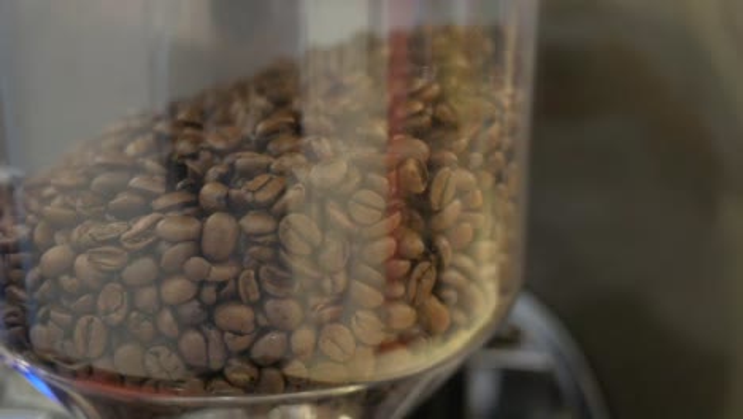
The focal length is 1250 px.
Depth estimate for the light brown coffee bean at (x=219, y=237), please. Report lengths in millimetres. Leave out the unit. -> 292
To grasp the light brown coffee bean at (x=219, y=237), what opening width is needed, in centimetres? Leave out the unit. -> 0.8
